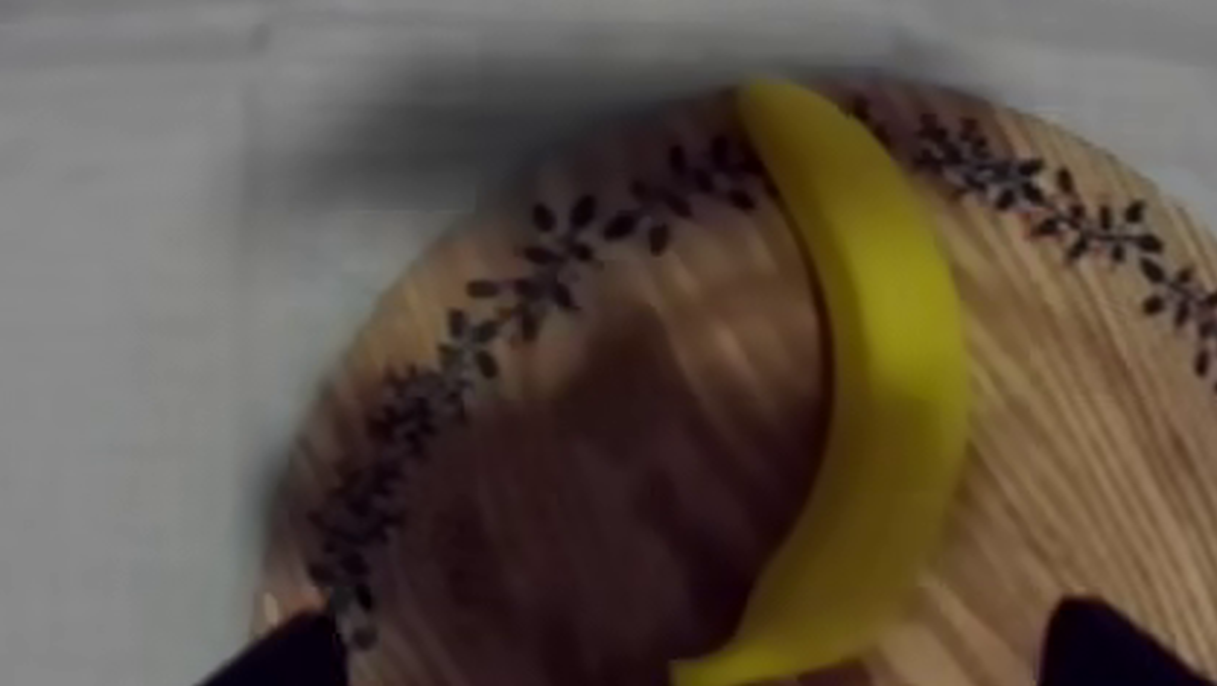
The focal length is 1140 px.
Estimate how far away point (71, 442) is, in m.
0.25
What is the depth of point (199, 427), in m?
0.26
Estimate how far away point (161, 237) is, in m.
0.26
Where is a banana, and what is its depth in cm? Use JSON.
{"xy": [882, 392], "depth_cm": 25.1}
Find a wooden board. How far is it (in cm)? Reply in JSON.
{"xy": [1130, 541], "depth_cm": 29.3}
